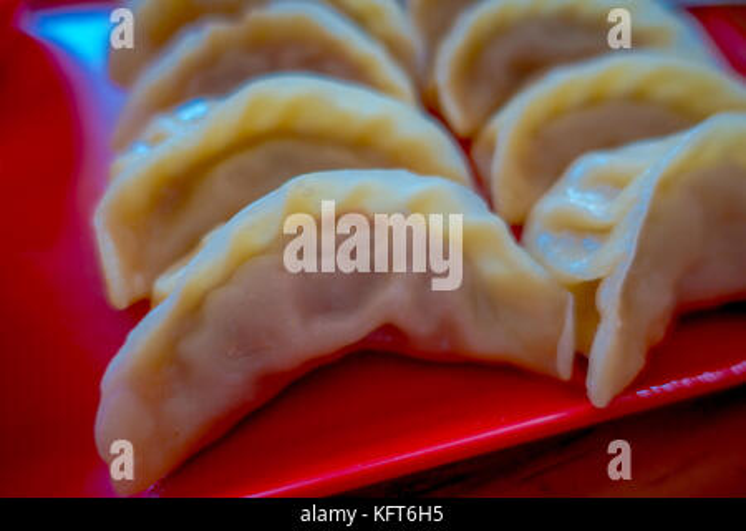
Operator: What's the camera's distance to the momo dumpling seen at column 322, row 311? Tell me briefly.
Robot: Somewhere near 207 millimeters.
